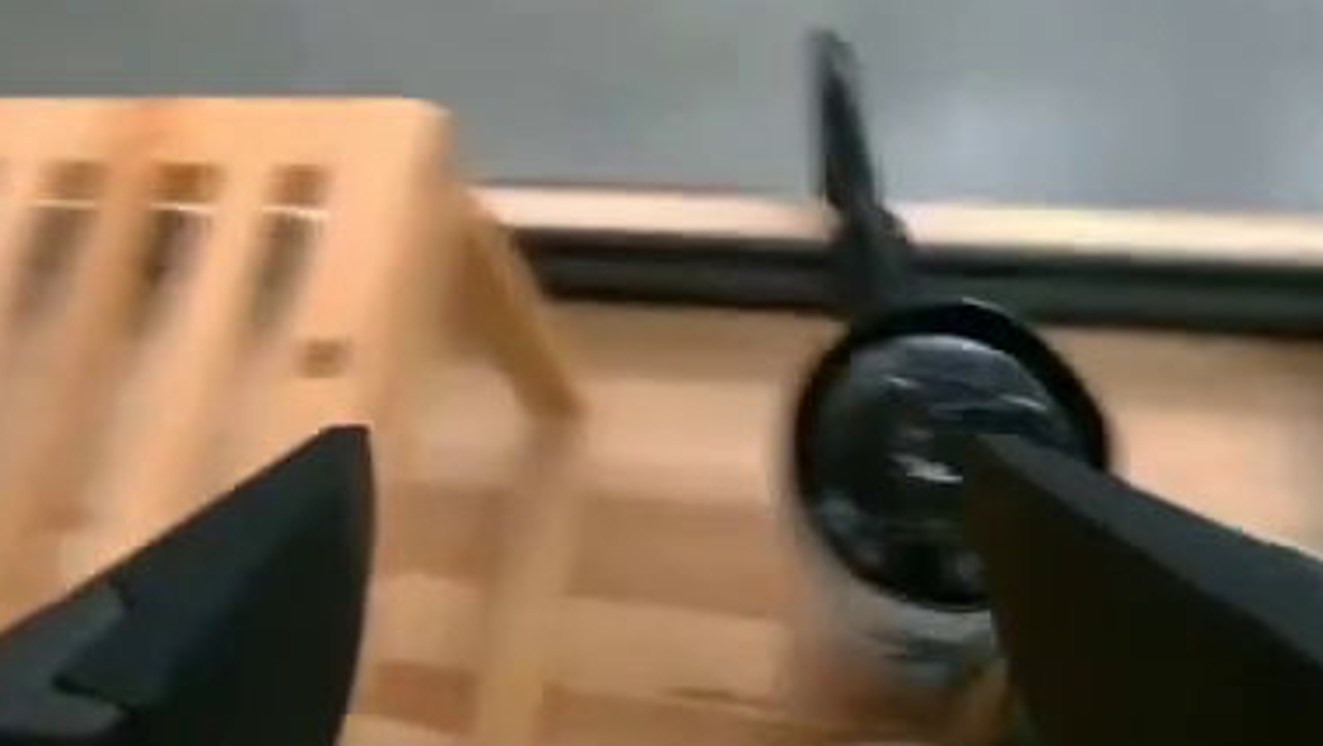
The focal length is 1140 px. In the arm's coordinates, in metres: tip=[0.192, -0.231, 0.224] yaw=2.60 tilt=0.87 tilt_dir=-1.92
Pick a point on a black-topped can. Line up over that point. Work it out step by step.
Black-topped can: at (929, 467)
Spot straight below the gripper: (826, 732)
Error right in the picture ≈ 0.027 m
Error up in the picture ≈ 0.027 m
Picture right, in the arm's axes = (cos(yaw), sin(yaw)) = (cos(2.60), sin(2.60)) = (-0.857, 0.516)
Picture up, in the arm's axes = (-sin(yaw), cos(yaw)) = (-0.516, -0.857)
Move = error right × picture right + error up × picture up = 0.027 × (-0.857, 0.516) + 0.027 × (-0.516, -0.857) = (-0.037, -0.009) m
Goal = tip + move = (0.192, -0.231) + (-0.037, -0.009) = (0.155, -0.240) m
Distance to move = √((-0.037)² + (-0.009)²) = 0.038 m
Lined up already (within 0.02 m)? 0.038 ≥ 0.02, so no
